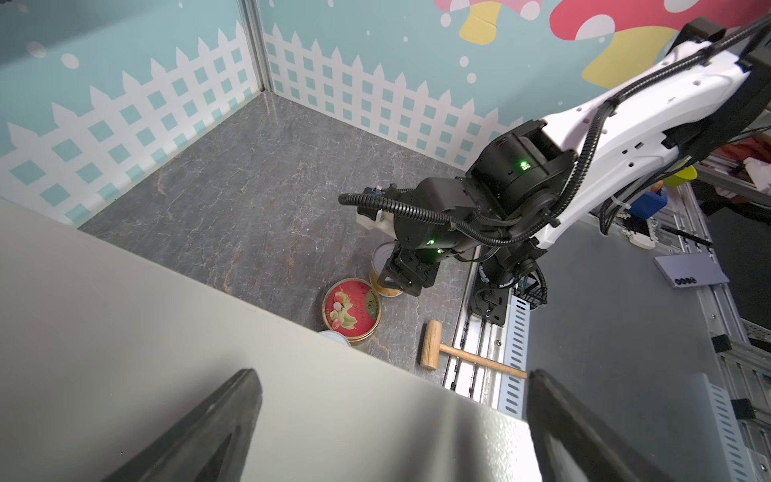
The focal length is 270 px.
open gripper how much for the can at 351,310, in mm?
99 mm
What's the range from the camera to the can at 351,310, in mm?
445 mm
